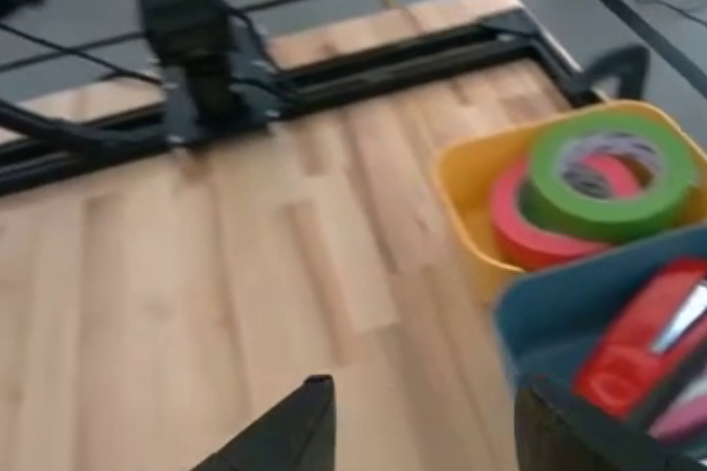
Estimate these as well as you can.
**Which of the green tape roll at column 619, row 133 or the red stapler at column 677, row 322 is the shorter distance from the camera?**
The red stapler.

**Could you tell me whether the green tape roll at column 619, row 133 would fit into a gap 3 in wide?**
Nope.

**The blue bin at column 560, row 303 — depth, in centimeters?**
44.4 cm.

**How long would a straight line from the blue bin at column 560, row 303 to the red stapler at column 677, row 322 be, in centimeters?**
7.9 cm.

